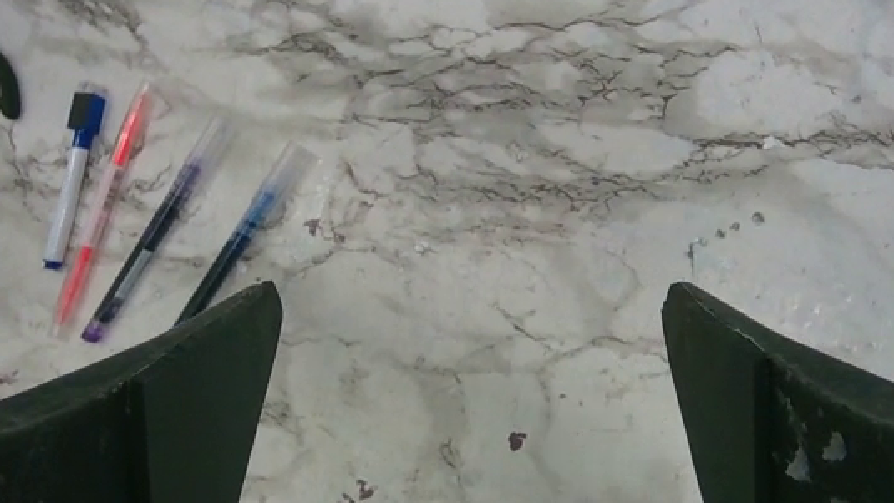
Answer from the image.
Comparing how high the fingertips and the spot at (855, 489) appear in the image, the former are higher.
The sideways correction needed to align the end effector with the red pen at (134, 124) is 7.9 inches left.
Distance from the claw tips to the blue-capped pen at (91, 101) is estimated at 13.2 inches.
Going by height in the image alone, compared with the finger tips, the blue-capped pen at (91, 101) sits higher.
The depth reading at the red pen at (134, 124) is 14.8 inches.
